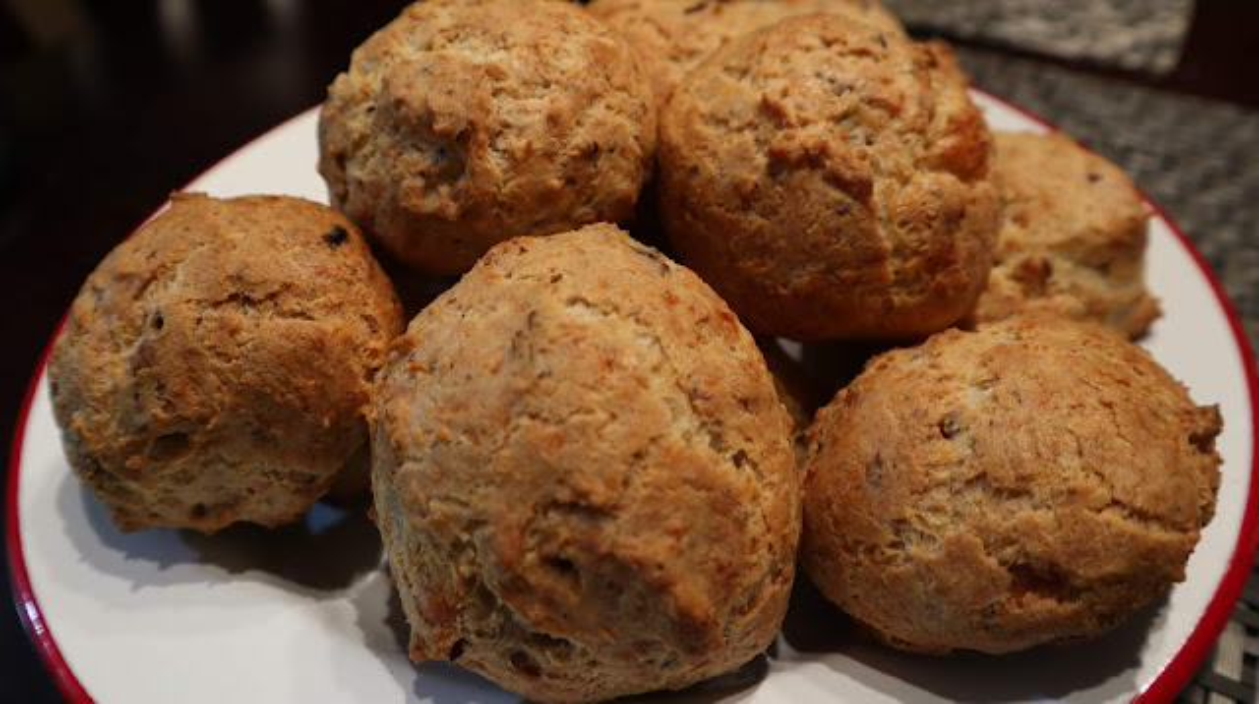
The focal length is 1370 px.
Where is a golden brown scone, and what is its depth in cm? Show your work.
Position in the image: (1006, 486)
Opposite edges: (805, 529), (1214, 439)
Size in the image = sqrt((1214 - 805)^2 + (529 - 439)^2) = 419 px
Physical size: about 7.3 cm
Distance from the camera = focal length * physical size / size in the image = 1370 * 7.3 / 419 = 23.9 cm
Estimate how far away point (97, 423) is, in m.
0.248
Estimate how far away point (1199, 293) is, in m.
0.313
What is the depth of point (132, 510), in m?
0.257
